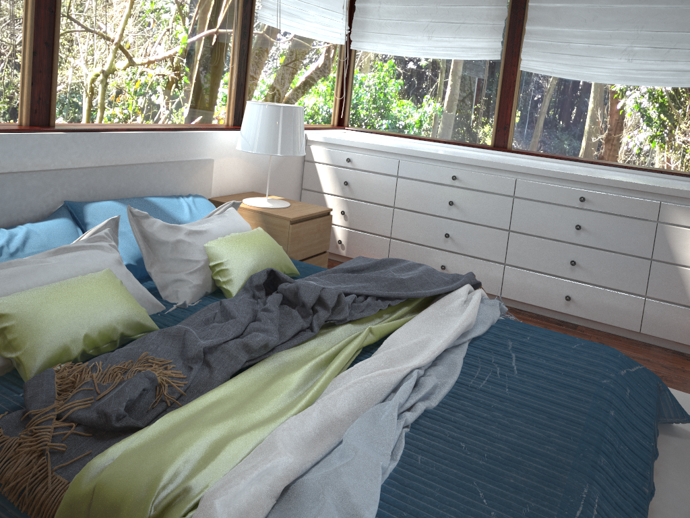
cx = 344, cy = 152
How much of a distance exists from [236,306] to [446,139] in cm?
284

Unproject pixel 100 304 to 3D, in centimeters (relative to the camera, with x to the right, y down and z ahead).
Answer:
(-79, 49, 189)

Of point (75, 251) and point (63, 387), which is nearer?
point (63, 387)

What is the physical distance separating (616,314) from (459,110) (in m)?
1.81

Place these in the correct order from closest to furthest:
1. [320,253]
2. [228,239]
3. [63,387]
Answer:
[63,387]
[228,239]
[320,253]

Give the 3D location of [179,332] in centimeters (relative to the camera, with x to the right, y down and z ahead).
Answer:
(-50, 55, 179)

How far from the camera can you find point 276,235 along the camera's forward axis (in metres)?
3.19

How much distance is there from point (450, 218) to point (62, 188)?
229cm

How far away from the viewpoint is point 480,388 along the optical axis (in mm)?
1910

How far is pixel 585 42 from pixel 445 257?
5.61 ft

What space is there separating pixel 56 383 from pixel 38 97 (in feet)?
4.81

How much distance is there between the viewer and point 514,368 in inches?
82.1

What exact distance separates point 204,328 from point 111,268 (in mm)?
513

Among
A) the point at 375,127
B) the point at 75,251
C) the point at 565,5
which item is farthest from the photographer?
the point at 375,127

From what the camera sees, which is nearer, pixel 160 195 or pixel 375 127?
pixel 160 195

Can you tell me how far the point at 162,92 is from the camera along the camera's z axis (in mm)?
3244

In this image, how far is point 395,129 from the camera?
472 centimetres

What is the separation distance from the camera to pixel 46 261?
2.03 metres

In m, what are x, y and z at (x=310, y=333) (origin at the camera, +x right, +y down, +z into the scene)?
(-0.11, 0.61, 1.97)

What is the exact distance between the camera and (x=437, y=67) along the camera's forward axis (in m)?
4.53

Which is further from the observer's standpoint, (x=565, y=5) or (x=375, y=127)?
(x=375, y=127)

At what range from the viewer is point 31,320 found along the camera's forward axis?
68.1 inches

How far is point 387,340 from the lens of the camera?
208 centimetres
